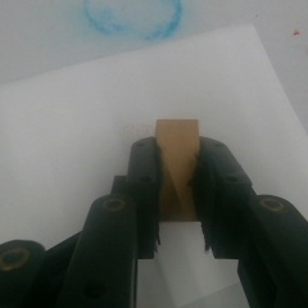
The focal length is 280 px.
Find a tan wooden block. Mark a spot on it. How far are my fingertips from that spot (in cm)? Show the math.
Where the fingertips would meet: at (175, 169), depth: about 11.2 cm
Tan wooden block: at (177, 154), depth: about 9.6 cm
Ahead = object depth - fingertip depth = 9.6 - 11.2 = -1.6 cm
Right of the fingertips: about -0.1 cm
Down from the fingertips: about -0.6 cm
Total distance = sqrt(ahead^2 + right^2 + down^2) = sqrt((-1.6)^2 + (-0.1)^2 + (-0.6)^2) = 1.7 cm
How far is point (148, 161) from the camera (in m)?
0.088
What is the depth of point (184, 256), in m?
0.108
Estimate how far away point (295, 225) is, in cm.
6.5
